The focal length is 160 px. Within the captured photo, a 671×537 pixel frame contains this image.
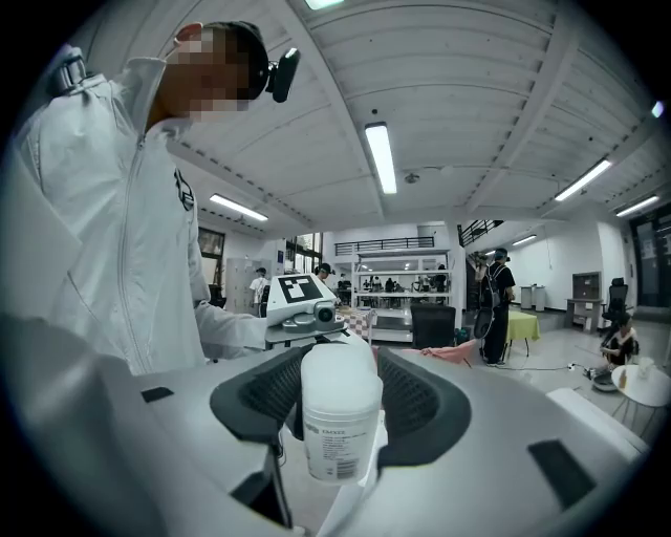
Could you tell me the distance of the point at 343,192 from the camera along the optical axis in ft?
9.886

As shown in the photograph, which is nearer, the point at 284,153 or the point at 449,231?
the point at 284,153

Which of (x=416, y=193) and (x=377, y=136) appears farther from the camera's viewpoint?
(x=416, y=193)

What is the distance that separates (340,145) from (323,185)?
101.4cm

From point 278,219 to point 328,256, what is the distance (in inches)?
100.03

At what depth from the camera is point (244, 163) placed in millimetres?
2019

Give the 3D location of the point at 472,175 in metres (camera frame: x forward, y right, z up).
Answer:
(1.997, 2.306, 1.624)

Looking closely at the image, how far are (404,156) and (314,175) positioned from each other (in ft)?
4.893

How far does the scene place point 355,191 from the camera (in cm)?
296.3

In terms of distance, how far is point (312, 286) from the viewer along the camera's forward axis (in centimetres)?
23.3

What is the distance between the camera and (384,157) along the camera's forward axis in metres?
1.564

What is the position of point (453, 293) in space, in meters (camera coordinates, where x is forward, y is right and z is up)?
(2.990, 2.505, -0.509)

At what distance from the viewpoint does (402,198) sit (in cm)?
313.5

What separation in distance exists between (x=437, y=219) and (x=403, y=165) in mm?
1871

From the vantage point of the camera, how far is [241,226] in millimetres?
4514

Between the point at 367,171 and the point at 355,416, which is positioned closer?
the point at 355,416

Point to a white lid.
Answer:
(341,370)

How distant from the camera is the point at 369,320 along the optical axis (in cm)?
255.8
